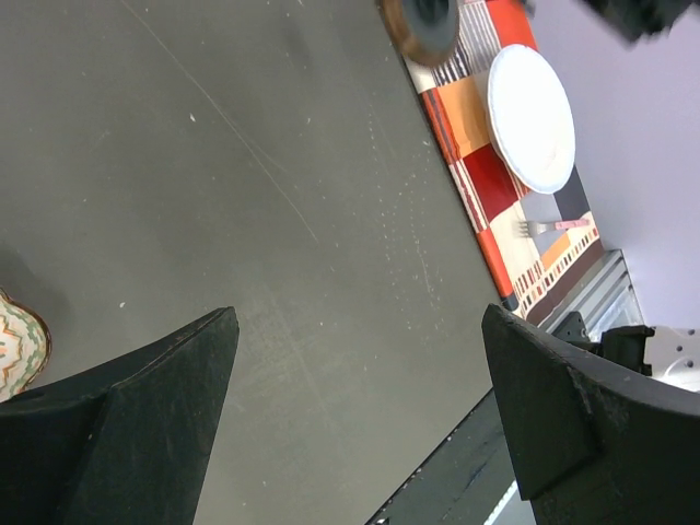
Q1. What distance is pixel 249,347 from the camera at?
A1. It's 35.8 centimeters away.

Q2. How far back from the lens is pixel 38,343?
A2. Around 24.5 centimeters.

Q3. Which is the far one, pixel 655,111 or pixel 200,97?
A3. Pixel 655,111 is the more distant one.

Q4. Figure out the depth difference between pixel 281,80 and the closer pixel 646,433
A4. My estimate is 34.1 centimeters.

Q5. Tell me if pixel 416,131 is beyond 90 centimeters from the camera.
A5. no

